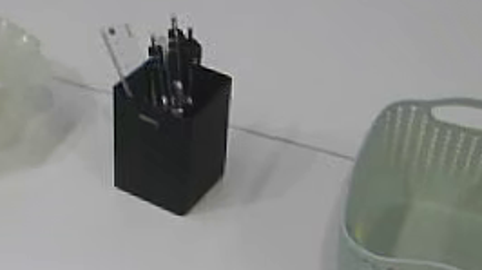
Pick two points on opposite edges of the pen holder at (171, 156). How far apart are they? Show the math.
Physical span ≈ 9.4 cm
Edge pixels: (115, 137), (225, 141)
Apparent span = √((225 − 115)² + (141 − 137)²) = 110 px
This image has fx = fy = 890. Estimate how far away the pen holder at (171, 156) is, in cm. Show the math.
Depth = focal length × physical span ÷ apparent span = 890 × 9.4 ÷ 110 = 76.1 cm
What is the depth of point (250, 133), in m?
0.852
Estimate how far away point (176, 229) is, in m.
0.748
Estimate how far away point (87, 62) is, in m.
0.939
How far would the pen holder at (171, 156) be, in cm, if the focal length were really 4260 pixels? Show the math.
Depth = focal length × physical span ÷ apparent span = 4260 × 9.4 ÷ 110 = 364.0 cm
